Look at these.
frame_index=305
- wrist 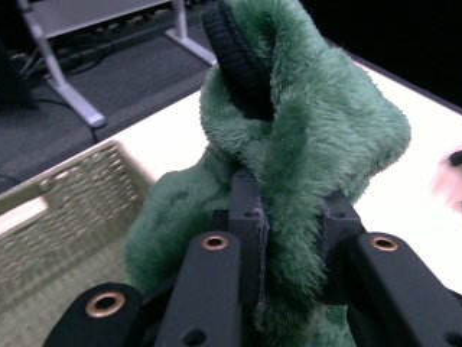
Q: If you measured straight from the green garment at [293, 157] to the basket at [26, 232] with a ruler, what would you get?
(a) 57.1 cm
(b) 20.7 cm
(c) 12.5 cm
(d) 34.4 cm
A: (d)
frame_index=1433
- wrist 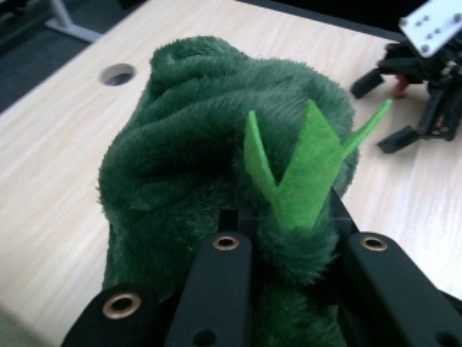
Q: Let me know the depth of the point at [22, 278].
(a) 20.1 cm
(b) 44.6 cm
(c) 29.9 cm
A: (c)
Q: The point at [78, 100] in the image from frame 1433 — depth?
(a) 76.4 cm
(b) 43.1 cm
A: (b)
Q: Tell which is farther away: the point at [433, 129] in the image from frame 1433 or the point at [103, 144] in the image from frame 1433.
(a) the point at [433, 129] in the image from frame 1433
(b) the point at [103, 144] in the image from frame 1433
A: (b)
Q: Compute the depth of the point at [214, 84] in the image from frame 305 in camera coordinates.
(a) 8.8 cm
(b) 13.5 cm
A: (b)
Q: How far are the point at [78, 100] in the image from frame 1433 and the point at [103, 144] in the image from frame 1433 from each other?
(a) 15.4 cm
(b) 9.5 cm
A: (b)
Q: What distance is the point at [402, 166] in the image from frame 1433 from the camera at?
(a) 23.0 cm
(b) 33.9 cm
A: (b)
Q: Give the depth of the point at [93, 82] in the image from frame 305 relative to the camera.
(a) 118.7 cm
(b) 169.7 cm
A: (b)
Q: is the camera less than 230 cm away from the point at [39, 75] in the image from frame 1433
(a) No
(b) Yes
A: (b)
